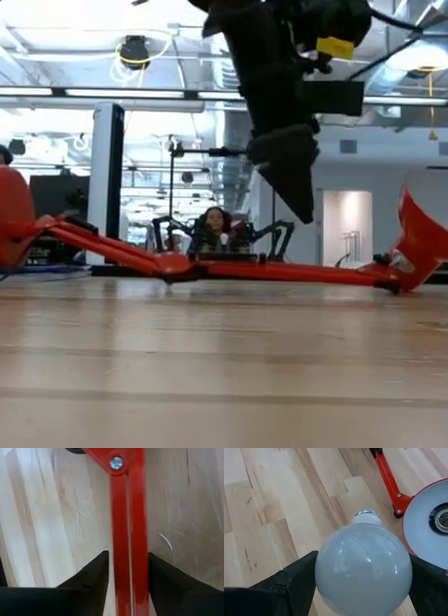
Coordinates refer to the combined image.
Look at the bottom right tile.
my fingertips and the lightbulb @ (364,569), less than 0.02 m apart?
No.
